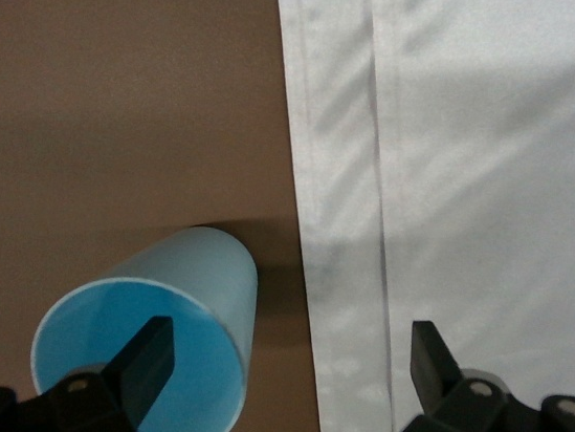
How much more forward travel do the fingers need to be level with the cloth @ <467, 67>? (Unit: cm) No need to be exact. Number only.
4
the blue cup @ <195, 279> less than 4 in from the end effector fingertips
yes
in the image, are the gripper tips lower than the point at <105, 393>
no
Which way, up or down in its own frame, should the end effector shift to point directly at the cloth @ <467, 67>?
up
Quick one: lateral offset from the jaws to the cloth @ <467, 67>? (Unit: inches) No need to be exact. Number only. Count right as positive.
3
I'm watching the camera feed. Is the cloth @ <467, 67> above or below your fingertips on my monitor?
above
